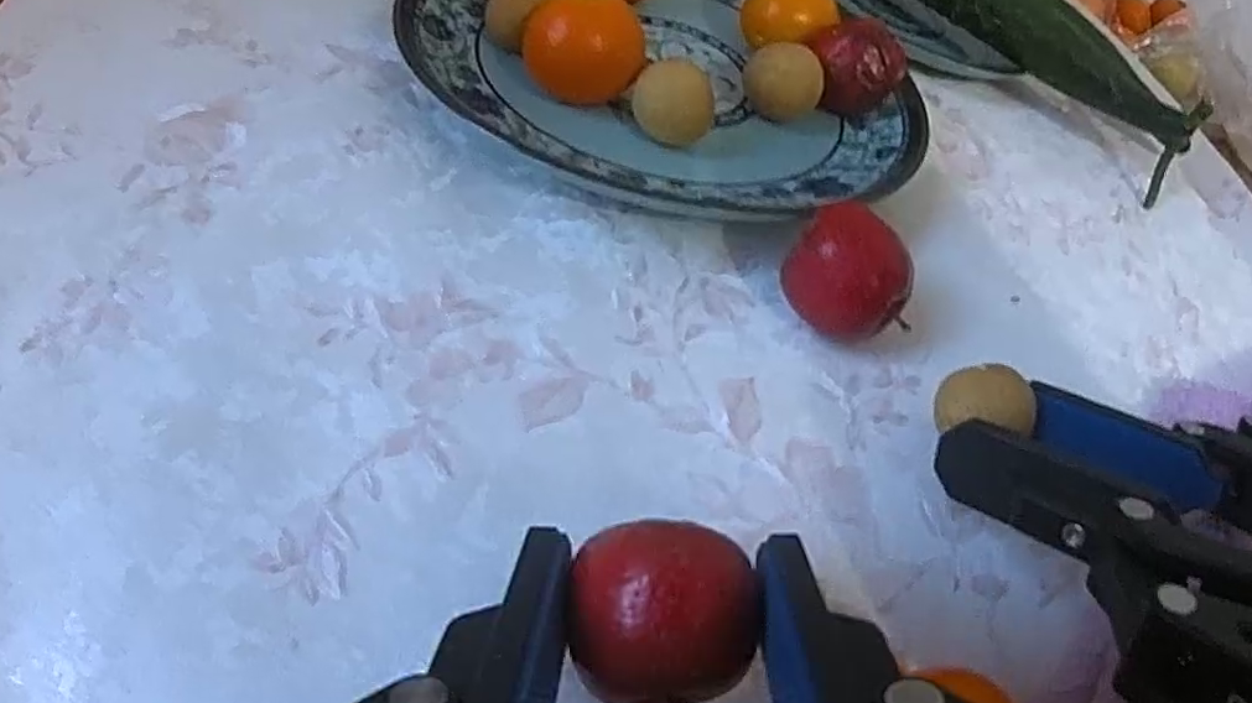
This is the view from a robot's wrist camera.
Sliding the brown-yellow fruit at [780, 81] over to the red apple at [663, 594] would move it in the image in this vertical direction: down.
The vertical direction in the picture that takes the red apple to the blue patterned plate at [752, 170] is up.
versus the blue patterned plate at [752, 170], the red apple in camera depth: closer
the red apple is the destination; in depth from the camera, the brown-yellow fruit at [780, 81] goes closer
